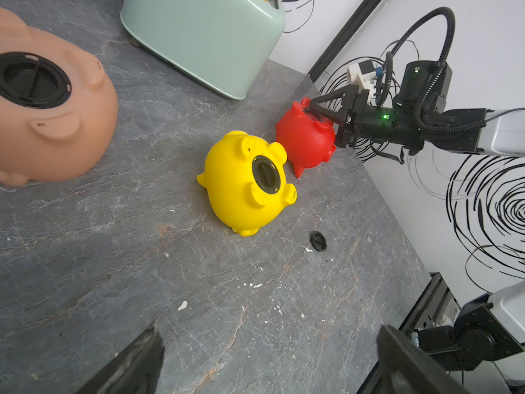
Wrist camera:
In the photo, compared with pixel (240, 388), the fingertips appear higher.
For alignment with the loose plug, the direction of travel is right.
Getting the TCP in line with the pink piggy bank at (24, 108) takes 16.6 centimetres to the left and 6.8 centimetres up.
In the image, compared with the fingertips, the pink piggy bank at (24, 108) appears higher.
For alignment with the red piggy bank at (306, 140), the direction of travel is right.
